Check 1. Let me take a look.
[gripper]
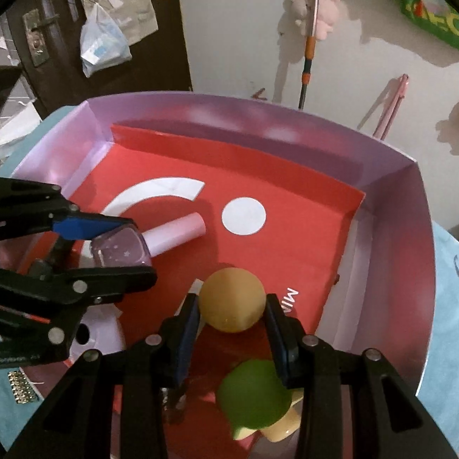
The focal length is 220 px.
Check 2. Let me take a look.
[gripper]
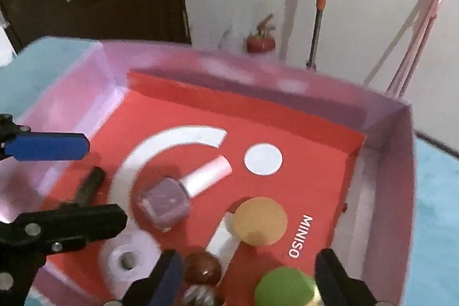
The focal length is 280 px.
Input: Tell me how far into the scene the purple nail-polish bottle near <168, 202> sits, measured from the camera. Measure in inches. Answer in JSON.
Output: {"result_in": 7.9}
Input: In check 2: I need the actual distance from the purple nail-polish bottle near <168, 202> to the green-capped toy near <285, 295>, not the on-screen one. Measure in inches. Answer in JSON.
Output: {"result_in": 4.2}
